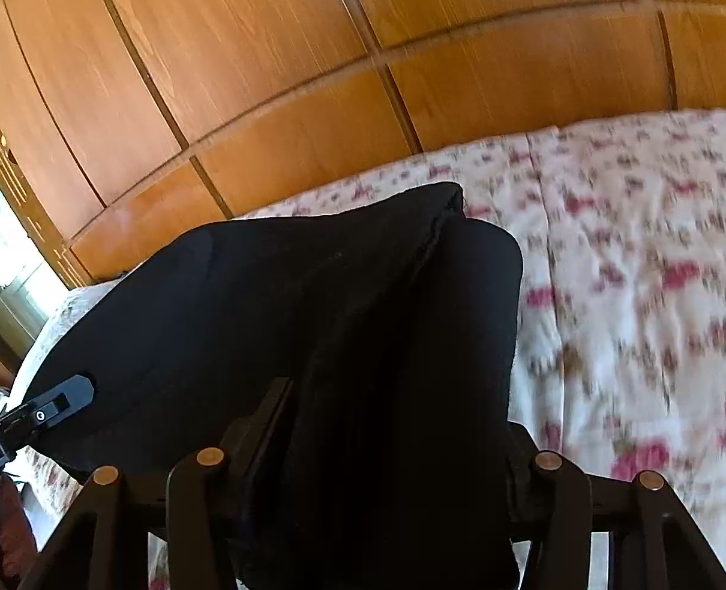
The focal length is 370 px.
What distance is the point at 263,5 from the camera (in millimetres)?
384

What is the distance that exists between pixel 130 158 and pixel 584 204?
80.5cm

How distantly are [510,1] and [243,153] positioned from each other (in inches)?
18.64

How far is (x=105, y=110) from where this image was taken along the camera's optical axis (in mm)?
557

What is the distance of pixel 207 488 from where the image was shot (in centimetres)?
6.4

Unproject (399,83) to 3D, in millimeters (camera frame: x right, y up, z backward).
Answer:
(46, 280, -429)

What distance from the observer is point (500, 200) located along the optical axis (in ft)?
0.968

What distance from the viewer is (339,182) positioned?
513mm

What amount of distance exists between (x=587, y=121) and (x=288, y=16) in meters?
0.418

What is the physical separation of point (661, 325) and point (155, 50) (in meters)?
0.741

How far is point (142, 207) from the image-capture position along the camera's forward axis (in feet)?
2.372

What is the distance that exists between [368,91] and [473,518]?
0.506 m

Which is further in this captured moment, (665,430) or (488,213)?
(488,213)

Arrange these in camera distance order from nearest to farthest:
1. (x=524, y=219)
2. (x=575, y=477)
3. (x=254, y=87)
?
(x=575, y=477)
(x=524, y=219)
(x=254, y=87)

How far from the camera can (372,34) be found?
39.2 cm

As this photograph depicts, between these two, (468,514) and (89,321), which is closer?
(468,514)

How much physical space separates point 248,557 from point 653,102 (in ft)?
1.923

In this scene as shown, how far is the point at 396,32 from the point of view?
382 mm

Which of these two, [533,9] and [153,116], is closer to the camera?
[533,9]

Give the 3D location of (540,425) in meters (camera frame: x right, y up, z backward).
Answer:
(0.081, -0.060, -0.147)

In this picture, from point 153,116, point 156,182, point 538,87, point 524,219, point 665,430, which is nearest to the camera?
point 665,430

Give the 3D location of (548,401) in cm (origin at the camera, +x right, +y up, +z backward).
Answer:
(8.8, -5.1, -15.4)

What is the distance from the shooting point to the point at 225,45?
0.438m
